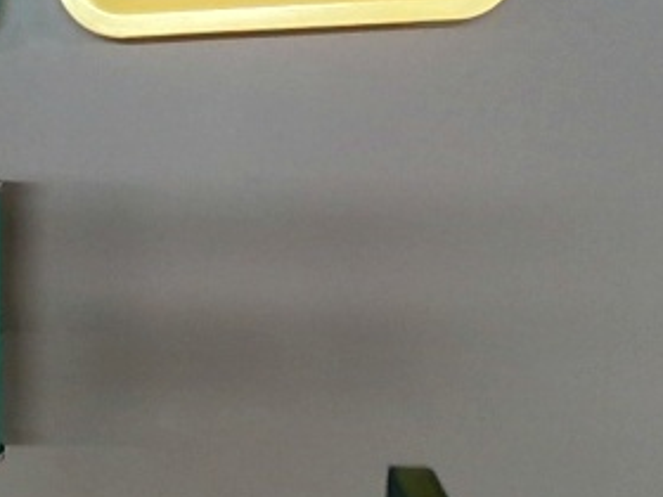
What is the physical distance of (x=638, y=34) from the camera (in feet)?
1.868

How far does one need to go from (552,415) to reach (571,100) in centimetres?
19.8

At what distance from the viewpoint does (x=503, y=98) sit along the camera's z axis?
0.566 m

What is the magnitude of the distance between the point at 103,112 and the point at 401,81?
0.589ft

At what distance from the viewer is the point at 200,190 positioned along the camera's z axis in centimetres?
55.1

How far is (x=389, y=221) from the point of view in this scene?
572 mm

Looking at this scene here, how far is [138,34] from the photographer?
50.6 centimetres

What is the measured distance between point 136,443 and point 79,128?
0.662ft

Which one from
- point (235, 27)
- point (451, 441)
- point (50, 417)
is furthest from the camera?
point (451, 441)

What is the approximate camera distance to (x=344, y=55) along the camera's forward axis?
546 mm

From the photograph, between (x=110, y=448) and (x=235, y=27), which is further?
(x=110, y=448)

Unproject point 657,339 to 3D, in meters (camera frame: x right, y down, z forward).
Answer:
(0.199, 0.054, 0.615)

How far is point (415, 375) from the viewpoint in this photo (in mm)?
597

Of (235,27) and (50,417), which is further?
(50,417)

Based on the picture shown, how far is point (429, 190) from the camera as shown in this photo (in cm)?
57.2

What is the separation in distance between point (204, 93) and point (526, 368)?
0.264 meters

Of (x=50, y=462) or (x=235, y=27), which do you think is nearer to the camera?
(x=235, y=27)

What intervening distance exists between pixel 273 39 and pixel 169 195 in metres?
0.113

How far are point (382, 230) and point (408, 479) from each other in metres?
0.426

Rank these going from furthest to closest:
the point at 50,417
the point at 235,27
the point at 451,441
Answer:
1. the point at 451,441
2. the point at 50,417
3. the point at 235,27

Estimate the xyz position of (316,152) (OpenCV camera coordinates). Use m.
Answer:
(-0.010, -0.058, 0.556)

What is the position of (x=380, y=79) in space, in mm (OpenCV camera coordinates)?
(28, -102, 552)

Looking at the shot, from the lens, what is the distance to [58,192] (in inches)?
21.17
